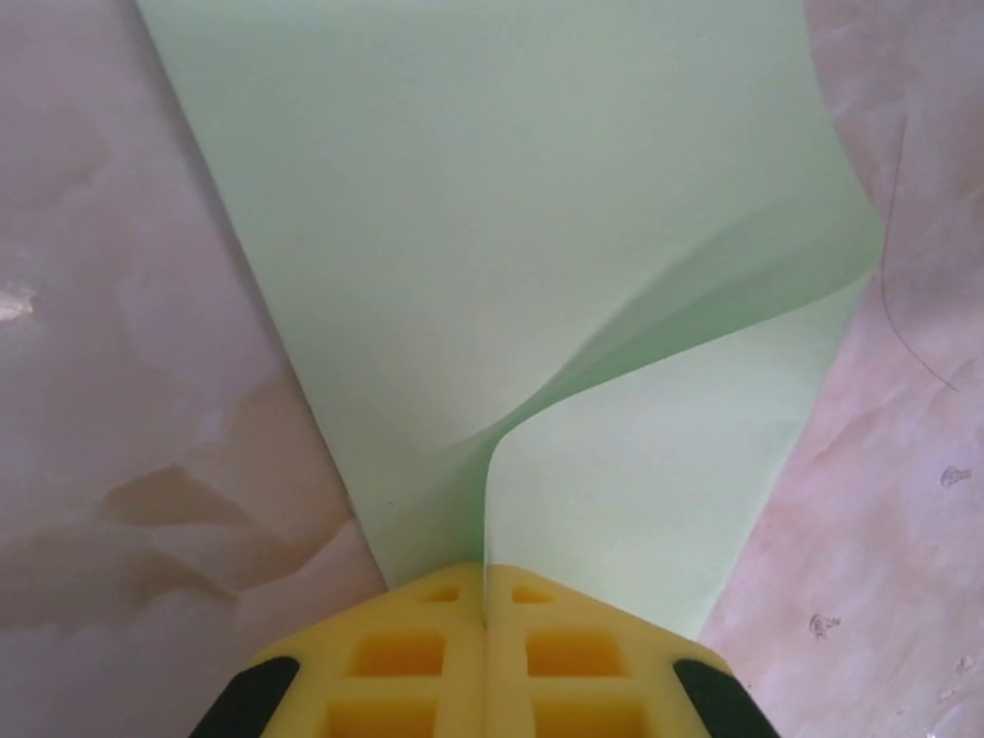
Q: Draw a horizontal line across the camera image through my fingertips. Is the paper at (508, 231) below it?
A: no
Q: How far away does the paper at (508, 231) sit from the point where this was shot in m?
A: 0.084
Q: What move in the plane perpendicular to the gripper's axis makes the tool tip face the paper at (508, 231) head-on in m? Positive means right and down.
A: [+0.003, -0.053]
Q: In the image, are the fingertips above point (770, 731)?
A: yes
